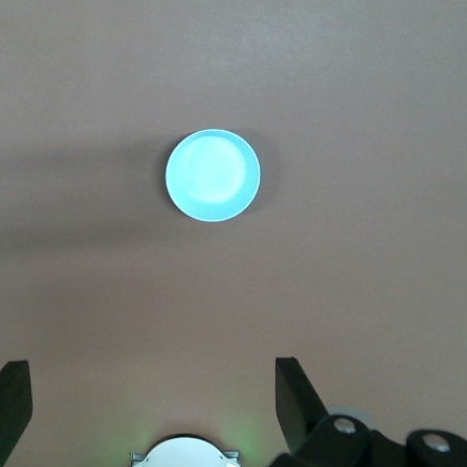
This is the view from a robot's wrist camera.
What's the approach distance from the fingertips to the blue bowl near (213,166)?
16.1 inches.
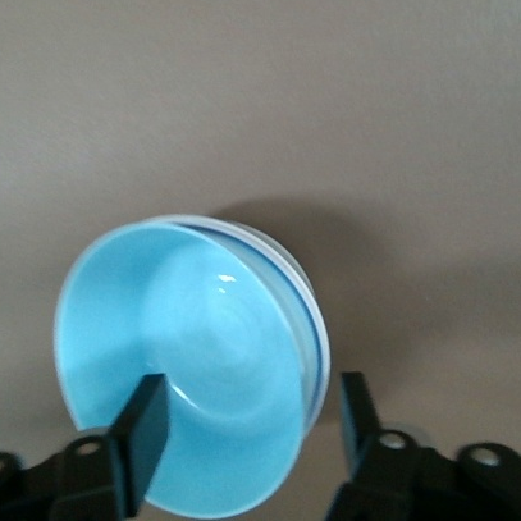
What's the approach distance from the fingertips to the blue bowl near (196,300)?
2.7 inches.
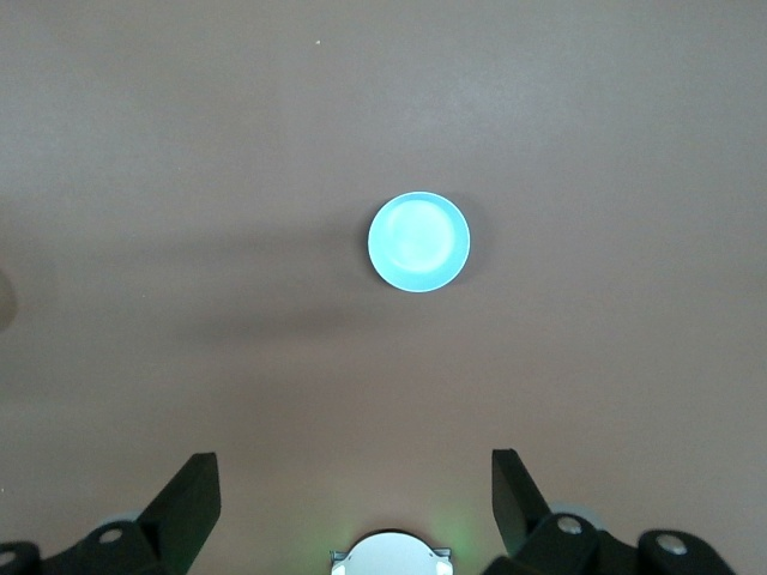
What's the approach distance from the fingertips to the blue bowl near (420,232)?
16.9 inches.
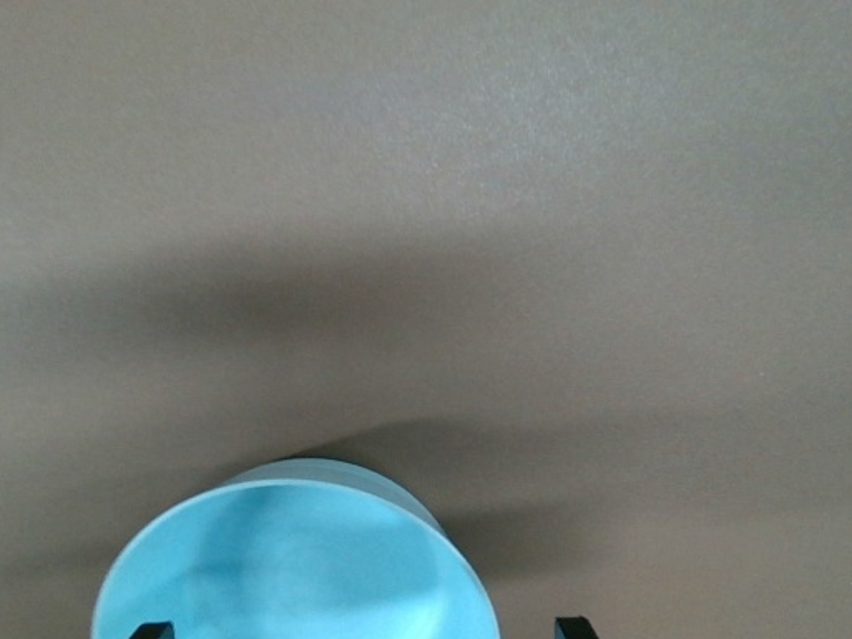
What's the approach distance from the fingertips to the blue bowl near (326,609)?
2.7 inches.
